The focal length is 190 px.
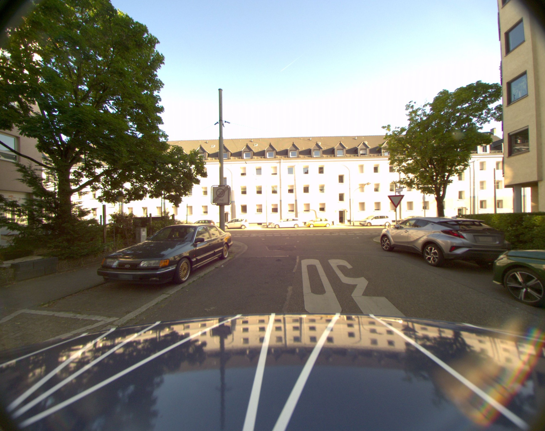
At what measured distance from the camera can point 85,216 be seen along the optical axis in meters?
5.70

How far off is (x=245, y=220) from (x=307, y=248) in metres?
18.8

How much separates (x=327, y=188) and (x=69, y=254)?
1185 inches

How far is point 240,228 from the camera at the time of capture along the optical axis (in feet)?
93.4

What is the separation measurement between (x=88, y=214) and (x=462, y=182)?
44.2 metres

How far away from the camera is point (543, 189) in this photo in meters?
8.89

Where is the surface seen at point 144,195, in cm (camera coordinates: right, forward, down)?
(-818, 1212, -139)

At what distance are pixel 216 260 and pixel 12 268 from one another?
502 cm

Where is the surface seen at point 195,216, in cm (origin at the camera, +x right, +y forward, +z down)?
(-1282, 3152, -13)

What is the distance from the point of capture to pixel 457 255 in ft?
17.3

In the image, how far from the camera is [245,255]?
8.68 meters

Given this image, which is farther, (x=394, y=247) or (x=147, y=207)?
(x=147, y=207)

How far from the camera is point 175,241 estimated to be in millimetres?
5624

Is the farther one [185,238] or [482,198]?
[482,198]

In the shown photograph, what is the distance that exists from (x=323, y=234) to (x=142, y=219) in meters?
13.6

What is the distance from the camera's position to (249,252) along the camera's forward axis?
31.2ft

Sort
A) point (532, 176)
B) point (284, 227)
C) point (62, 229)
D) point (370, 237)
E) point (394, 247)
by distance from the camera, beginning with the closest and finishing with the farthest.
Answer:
point (62, 229), point (394, 247), point (532, 176), point (370, 237), point (284, 227)

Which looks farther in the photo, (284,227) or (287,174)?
(287,174)

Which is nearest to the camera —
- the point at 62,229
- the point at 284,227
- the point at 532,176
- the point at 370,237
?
the point at 62,229

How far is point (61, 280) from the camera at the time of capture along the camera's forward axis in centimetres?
522

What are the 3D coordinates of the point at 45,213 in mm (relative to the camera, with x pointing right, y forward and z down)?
(-6100, 5123, -102)

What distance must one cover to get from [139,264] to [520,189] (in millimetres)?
19155

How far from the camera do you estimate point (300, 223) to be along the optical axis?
27635mm
